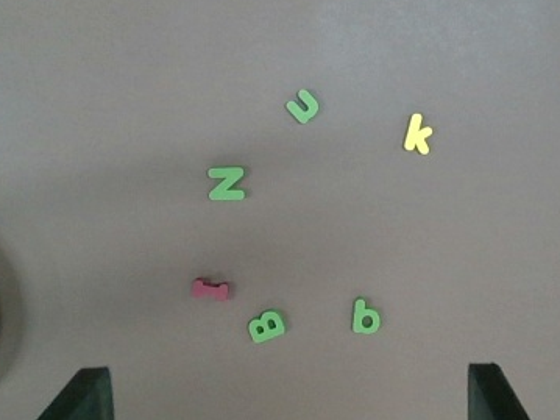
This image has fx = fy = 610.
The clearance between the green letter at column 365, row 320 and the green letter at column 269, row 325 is 6 centimetres.
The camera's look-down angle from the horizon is 77 deg.
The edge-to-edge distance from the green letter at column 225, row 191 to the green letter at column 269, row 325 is 11 centimetres.
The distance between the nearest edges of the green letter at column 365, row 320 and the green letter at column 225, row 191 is 14 centimetres.
